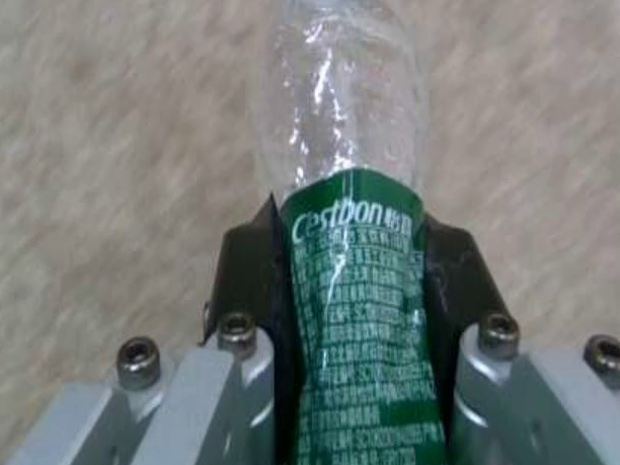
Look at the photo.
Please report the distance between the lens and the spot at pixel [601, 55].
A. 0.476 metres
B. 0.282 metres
B.
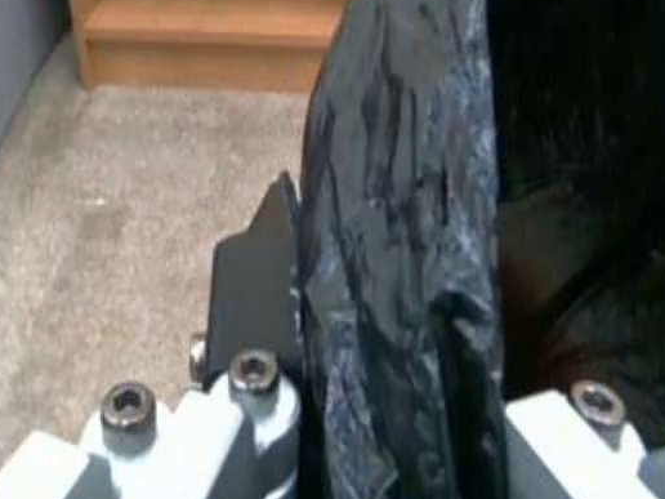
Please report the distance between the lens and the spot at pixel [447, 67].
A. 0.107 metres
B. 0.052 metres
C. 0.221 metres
A.
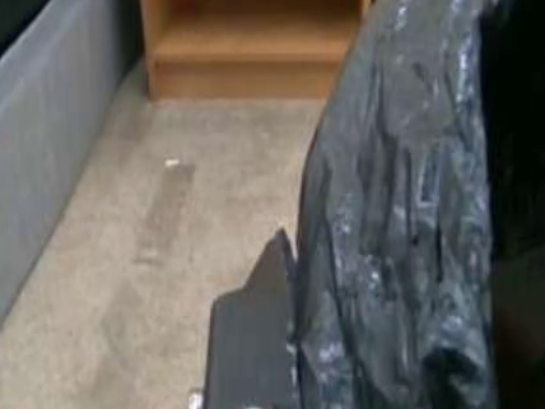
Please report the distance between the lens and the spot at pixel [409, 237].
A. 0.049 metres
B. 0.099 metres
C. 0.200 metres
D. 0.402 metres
B.
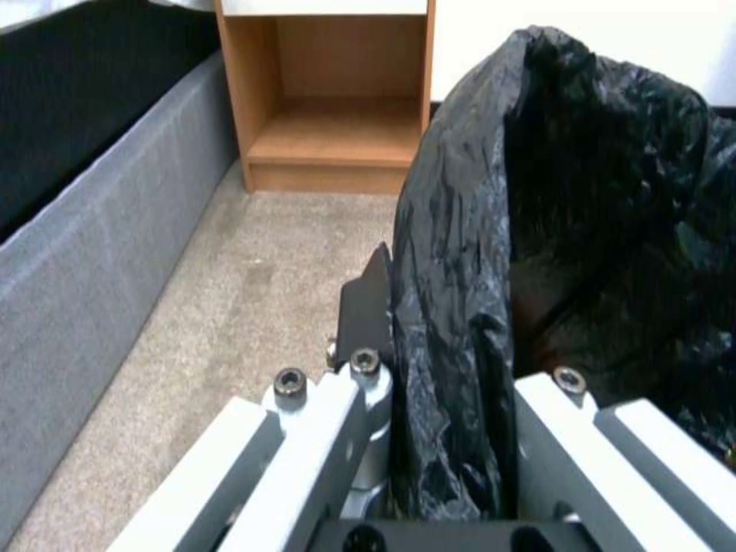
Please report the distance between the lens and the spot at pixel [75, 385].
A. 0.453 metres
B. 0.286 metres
A.
